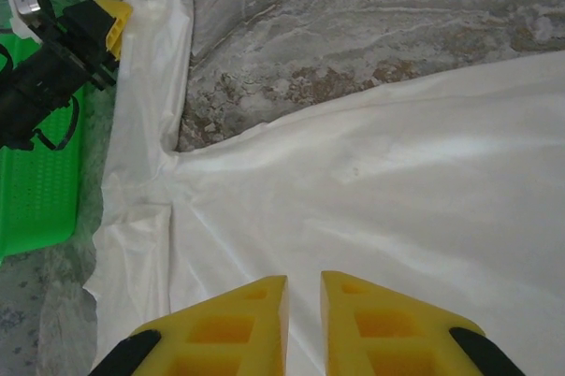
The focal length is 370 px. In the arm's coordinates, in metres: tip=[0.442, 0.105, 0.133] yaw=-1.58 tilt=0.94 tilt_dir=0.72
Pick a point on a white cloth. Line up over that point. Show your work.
White cloth: pixel (443, 188)
Going straight down, the gripper lands at: (463, 258)
Offset right in the picture ≈ -0.006 m
Offset up in the picture ≈ 0.035 m
Picture right, in the arm's axes = (cos(yaw), sin(yaw)) = (cos(-1.58), sin(-1.58)) = (-0.009, -1.000)
Picture up, in the arm's axes = (-sin(yaw), cos(yaw)) = (1.000, -0.009)
Move = offset right * picture right + offset up * picture up = -0.006 * (-0.009, -1.000) + 0.035 * (1.000, -0.009) = (0.035, 0.006) m
Target = tip + move = (0.442, 0.105) + (0.035, 0.006) = (0.477, 0.111) m
Length of the move = sqrt(0.035^2 + 0.006^2) = 0.036 m
Lined up already (within 0.02 m)? 0.036 >= 0.02, so no
